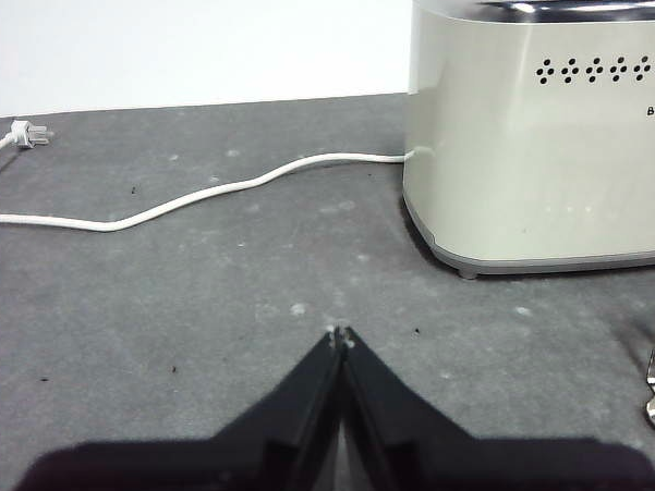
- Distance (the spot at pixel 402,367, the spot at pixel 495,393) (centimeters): 5
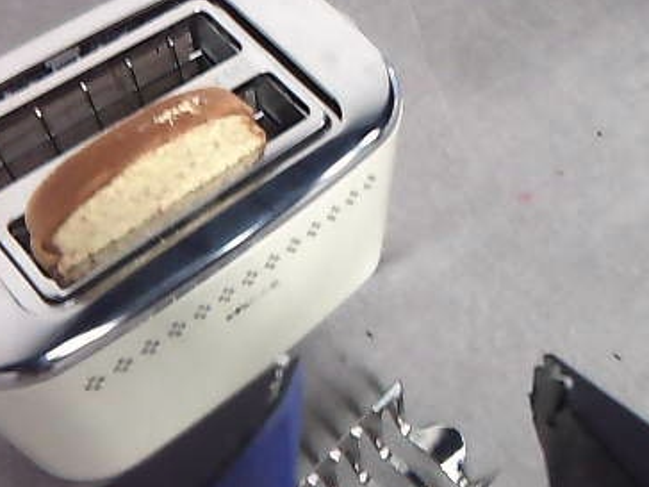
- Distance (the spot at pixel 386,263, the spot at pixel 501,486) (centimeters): 17
